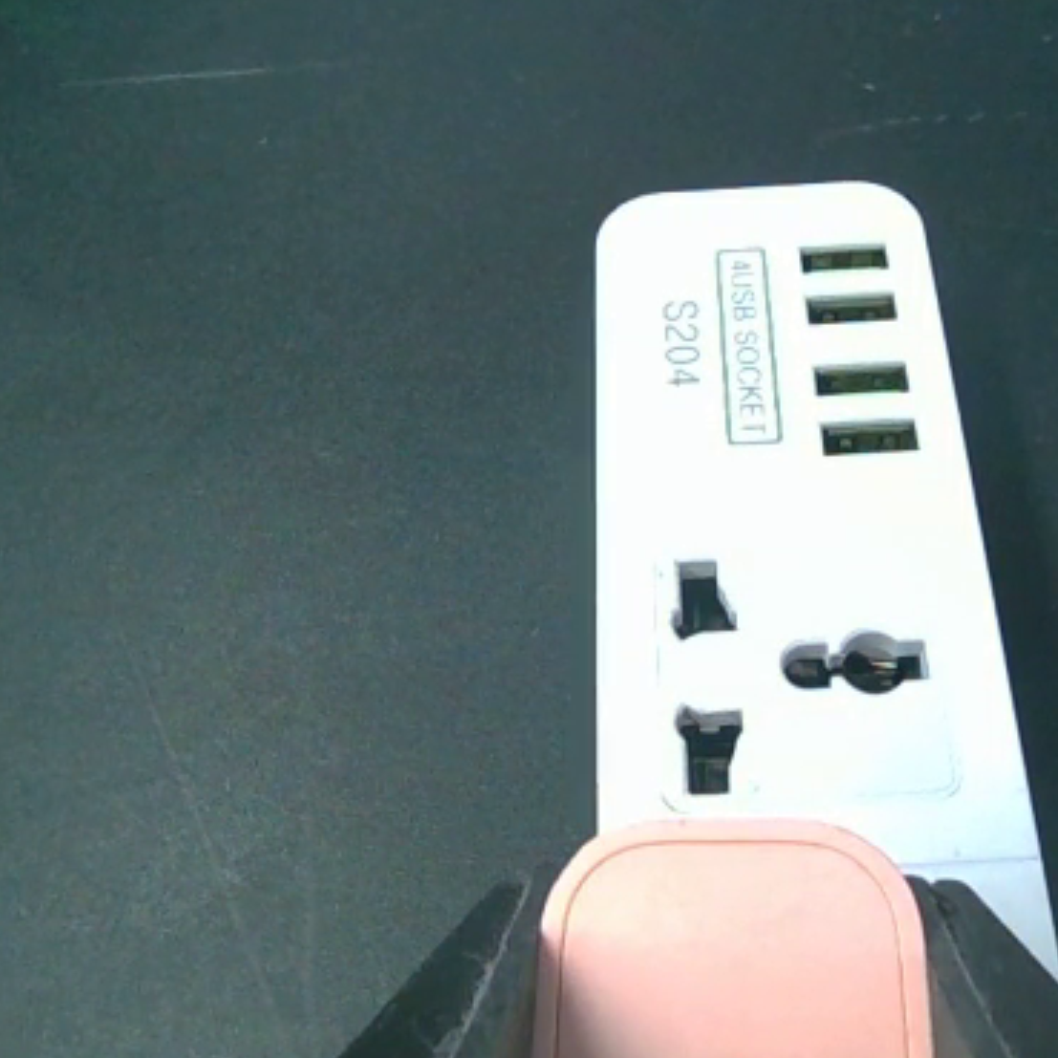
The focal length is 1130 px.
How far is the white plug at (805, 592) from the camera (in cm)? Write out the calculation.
Actual size ≈ 4.9 cm
Endpoints: (601, 629), (985, 561)
Apparent size = √((985 − 601)² + (629 − 561)²) = 390 px
Distance from the camera = focal length × actual size ÷ apparent size = 1130 × 4.9 ÷ 390 = 14.2 cm
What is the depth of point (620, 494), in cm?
14.9
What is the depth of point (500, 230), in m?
0.212
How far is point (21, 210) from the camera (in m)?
0.222
